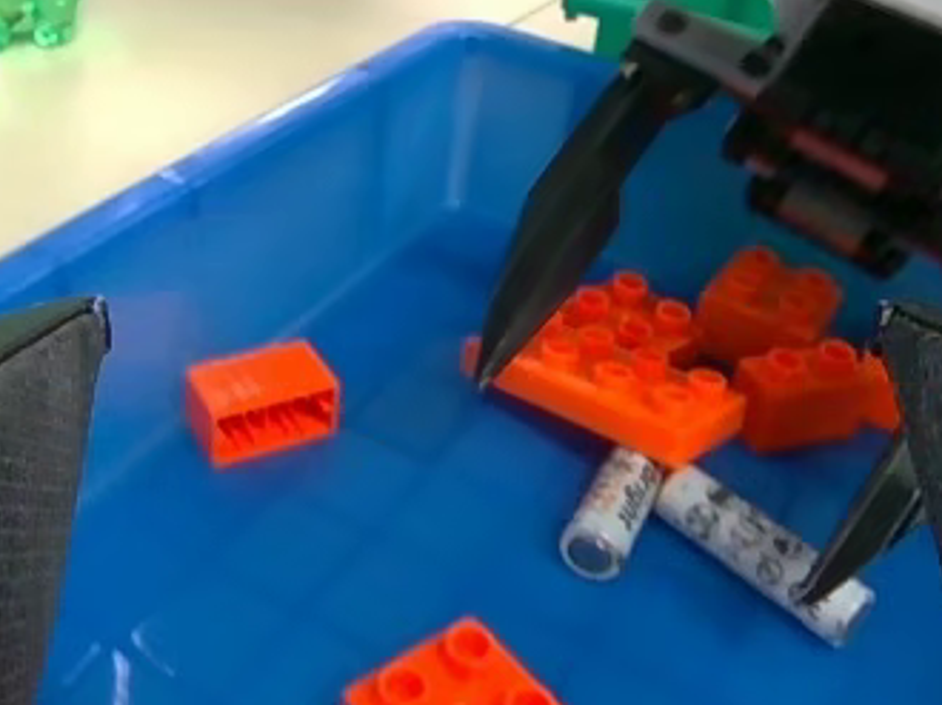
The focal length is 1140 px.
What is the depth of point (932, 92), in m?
0.201
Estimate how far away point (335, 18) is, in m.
0.516
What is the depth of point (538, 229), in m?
0.253
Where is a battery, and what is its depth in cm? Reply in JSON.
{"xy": [712, 515], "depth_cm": 23.3}
